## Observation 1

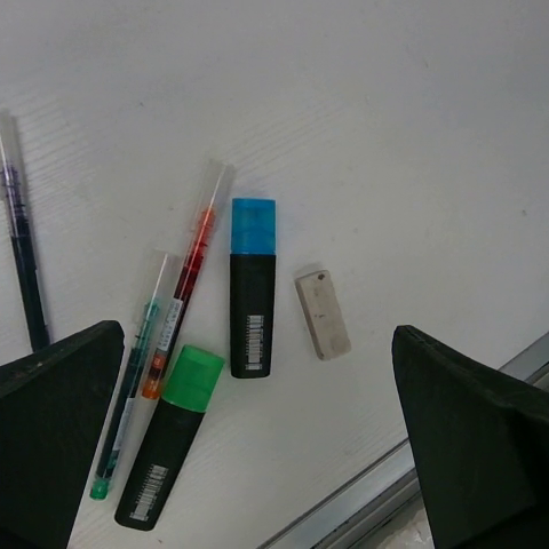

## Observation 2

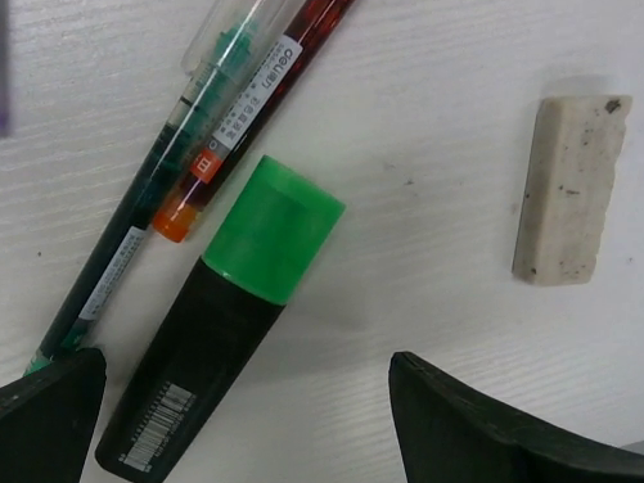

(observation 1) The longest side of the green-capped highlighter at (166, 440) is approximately 10.5 cm.
